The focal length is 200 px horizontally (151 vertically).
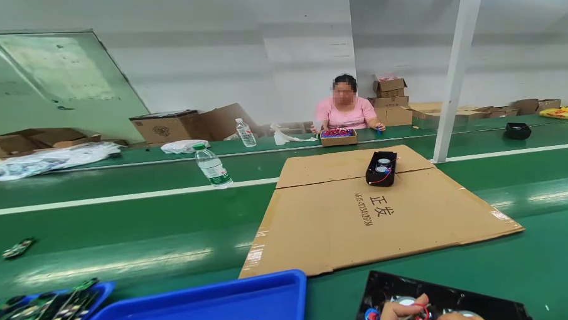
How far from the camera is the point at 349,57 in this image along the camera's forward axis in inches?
84.42

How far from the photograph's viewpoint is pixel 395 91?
2.558 meters

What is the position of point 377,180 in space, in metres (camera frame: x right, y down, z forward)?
(0.286, 0.091, 0.585)

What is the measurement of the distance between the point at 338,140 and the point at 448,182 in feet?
2.115

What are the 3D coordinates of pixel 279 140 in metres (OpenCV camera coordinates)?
(-0.020, -0.166, 1.328)

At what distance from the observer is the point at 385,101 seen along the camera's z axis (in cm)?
248.4

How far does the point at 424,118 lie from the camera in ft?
3.597

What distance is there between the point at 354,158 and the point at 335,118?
0.769 m

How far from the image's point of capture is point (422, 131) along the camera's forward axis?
1.167 m

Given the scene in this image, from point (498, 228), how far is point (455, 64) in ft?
2.118

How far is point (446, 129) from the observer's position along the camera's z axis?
592 mm

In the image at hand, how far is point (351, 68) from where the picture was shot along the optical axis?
7.224ft

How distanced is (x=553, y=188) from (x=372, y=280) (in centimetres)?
73.2

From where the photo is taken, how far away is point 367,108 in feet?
4.732

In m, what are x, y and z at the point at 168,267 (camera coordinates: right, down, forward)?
(-0.238, 0.320, 0.586)

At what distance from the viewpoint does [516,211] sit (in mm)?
342
